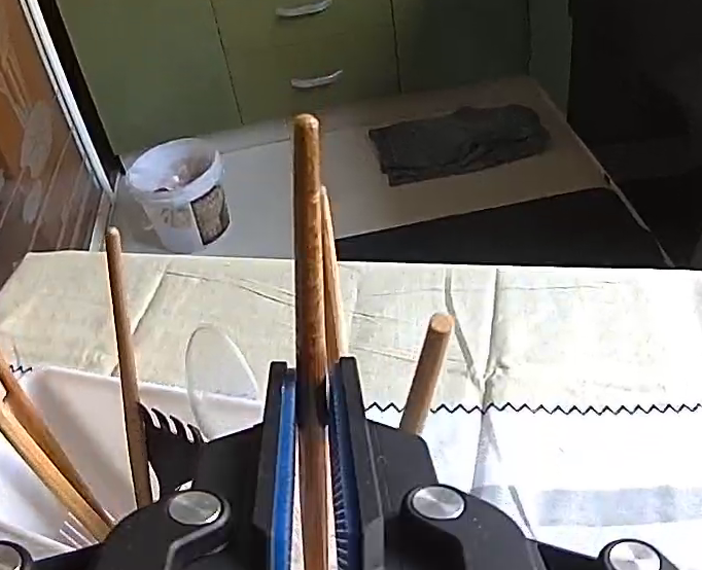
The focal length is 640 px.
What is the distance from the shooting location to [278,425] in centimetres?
10.3

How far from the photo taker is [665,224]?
4.042 feet

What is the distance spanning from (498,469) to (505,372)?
0.211 ft

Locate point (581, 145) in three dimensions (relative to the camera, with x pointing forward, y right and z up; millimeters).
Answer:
(1628, 634, 369)

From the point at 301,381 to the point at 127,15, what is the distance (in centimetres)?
162.7

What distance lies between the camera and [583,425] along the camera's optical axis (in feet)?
1.114

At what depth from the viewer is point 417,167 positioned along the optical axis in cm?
167.8

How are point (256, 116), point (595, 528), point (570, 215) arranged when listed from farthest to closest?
point (256, 116), point (570, 215), point (595, 528)

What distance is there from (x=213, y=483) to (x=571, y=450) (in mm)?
285

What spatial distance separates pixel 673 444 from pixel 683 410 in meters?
0.025

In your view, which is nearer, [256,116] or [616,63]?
[616,63]

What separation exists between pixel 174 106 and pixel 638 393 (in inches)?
63.56

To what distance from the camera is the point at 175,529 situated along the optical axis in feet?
0.251

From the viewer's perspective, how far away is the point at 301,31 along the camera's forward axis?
1.596 meters

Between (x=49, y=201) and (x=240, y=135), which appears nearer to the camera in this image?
(x=49, y=201)

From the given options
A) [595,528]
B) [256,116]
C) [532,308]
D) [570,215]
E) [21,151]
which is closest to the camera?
[595,528]

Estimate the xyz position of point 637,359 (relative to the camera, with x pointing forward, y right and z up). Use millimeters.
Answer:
(363, 177, -48)

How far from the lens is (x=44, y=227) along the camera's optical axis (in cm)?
128.0

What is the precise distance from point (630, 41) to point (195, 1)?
3.479 feet

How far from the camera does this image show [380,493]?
91 mm

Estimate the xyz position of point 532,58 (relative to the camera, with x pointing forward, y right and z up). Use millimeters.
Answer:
(1721, 541, 651)

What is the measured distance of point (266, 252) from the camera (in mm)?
1541

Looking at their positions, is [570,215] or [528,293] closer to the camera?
[528,293]
